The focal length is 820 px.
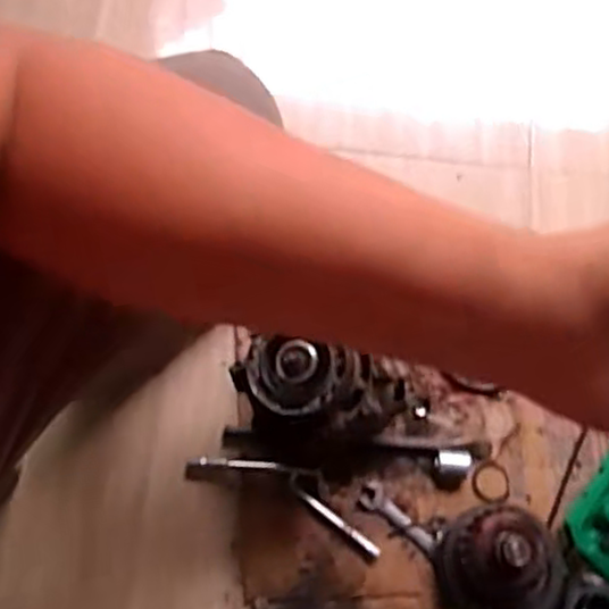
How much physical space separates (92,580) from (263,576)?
17.1cm

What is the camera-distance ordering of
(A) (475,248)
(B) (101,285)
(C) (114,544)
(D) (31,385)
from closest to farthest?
(A) (475,248)
(B) (101,285)
(D) (31,385)
(C) (114,544)

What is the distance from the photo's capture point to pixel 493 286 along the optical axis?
289 millimetres

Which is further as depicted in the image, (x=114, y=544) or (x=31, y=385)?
(x=114, y=544)

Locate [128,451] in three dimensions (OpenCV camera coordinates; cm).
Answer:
(-17.9, 15.0, 82.3)

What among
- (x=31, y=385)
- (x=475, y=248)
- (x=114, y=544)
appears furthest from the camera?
(x=114, y=544)

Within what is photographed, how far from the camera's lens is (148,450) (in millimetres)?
824

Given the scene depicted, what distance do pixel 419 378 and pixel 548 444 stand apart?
148 millimetres

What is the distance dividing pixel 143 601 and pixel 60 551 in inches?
3.84

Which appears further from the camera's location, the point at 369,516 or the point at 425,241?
the point at 369,516

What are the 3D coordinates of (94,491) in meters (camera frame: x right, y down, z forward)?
(-0.213, 0.190, 0.820)

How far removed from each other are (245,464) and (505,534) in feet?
0.84

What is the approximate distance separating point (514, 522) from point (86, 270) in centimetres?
55.8

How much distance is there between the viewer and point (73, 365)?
0.42 meters

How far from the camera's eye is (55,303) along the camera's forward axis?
1.357 feet

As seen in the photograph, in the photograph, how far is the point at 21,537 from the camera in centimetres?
80.5

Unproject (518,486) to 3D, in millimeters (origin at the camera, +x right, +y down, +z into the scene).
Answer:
(218, 186, 848)

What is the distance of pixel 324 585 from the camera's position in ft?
2.65

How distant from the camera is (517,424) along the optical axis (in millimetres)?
863

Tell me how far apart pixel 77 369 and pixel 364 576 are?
1.594 ft

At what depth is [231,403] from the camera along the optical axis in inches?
32.79

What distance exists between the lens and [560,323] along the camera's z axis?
283 mm

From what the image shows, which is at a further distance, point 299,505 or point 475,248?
point 299,505
